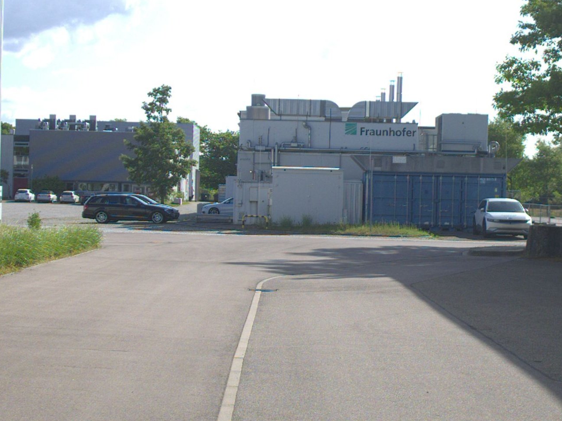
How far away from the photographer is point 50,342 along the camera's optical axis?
14.5 metres

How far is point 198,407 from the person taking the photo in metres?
10.7

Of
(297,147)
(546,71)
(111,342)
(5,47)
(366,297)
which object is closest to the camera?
(111,342)

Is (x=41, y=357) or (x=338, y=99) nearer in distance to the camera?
(x=41, y=357)

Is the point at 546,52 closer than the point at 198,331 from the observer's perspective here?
No

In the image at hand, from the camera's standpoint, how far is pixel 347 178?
64833mm

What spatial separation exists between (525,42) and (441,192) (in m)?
18.5

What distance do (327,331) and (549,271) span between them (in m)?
13.8

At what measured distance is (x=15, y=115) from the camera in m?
37.2

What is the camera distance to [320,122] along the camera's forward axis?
7171cm

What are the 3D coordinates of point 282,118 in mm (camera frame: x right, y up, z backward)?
(100, 4790, -77886)

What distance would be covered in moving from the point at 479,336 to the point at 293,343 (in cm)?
206

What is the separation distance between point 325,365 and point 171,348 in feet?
6.55

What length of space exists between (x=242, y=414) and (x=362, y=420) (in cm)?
92

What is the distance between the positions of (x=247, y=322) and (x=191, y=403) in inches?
287

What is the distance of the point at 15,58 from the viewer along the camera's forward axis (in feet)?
122

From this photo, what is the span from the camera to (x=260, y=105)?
2982 inches

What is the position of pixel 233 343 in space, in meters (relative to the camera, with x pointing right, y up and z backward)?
(-0.50, -1.37, -15.43)

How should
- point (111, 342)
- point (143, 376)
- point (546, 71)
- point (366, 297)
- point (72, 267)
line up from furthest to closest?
point (546, 71) → point (72, 267) → point (366, 297) → point (111, 342) → point (143, 376)

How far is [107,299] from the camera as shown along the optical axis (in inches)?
815

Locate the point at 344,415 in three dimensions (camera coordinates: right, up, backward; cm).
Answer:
(44, -143, -1040)

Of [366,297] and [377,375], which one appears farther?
[366,297]

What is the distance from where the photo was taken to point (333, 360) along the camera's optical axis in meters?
13.8
